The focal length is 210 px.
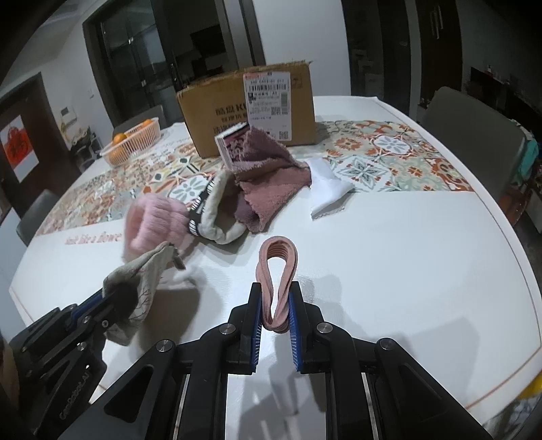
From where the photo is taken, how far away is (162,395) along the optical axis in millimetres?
41

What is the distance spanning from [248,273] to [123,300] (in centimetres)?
11.5

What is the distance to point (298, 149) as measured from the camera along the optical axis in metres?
0.344

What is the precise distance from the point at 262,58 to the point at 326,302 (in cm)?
157.1

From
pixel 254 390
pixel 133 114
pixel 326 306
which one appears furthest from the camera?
pixel 133 114

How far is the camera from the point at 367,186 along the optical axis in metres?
0.250

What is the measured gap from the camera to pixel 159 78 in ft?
3.991

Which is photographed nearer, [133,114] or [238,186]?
[238,186]

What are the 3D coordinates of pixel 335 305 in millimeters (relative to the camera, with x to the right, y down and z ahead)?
(51, 59, 159)

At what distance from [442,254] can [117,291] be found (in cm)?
28.8

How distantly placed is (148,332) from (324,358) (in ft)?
0.592

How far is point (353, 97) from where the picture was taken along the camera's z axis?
1.925 ft

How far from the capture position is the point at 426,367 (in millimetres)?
104

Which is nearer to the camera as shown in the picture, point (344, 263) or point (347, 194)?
point (344, 263)

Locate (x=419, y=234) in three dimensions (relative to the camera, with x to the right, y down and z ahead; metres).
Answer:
(0.158, 0.001, 0.187)

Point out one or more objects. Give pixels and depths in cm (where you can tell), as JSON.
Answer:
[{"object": "chair", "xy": [474, 135]}, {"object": "white cloth scrap", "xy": [325, 193], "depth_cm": 22.7}, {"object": "mauve towel", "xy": [267, 172], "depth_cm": 25.1}]

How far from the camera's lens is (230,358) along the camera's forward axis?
0.063 meters

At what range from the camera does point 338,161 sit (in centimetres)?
29.9
